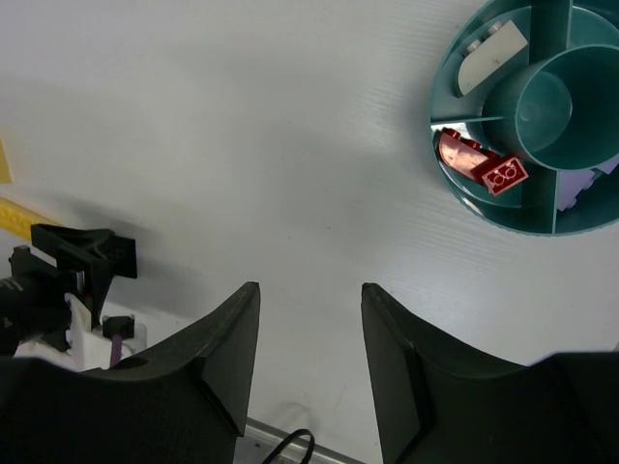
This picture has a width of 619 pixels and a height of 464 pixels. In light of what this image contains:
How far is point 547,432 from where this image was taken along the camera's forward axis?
1.53 inches

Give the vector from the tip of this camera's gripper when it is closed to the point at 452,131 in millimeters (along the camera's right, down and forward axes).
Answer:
(97, -94, 114)

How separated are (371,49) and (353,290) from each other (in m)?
0.218

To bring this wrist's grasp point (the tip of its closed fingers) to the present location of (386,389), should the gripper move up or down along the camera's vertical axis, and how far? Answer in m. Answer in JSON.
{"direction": "down", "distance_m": 0.019}

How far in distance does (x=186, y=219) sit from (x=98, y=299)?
0.117 metres

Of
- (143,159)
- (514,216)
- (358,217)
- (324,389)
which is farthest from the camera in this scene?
(324,389)

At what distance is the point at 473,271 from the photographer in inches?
13.61

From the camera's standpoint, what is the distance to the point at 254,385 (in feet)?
1.442

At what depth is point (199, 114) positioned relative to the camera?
362 mm

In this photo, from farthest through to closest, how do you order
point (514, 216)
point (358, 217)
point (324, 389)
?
point (324, 389), point (358, 217), point (514, 216)

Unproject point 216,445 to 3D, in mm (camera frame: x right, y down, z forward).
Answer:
(-22, 45, 82)

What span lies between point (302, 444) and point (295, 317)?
0.547ft

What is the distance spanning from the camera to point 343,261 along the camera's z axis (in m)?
0.371

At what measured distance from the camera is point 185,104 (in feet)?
1.188

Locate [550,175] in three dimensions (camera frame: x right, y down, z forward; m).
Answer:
(0.143, -0.038, 0.231)

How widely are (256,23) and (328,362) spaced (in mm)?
335

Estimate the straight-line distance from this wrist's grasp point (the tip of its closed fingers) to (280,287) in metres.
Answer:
0.251

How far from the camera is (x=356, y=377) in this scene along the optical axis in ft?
1.332

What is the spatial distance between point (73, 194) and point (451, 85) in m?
0.401

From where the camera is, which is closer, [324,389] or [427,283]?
[427,283]

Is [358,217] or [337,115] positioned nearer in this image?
[337,115]

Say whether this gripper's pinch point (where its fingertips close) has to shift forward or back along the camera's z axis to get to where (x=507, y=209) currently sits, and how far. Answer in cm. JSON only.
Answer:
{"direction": "forward", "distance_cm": 11.7}

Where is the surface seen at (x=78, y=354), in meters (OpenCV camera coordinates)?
(-0.189, 0.093, 0.299)

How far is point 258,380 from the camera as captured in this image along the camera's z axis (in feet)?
1.430

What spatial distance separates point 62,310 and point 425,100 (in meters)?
0.346

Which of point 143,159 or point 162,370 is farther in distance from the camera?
point 143,159

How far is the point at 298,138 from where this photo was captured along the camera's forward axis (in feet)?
1.140
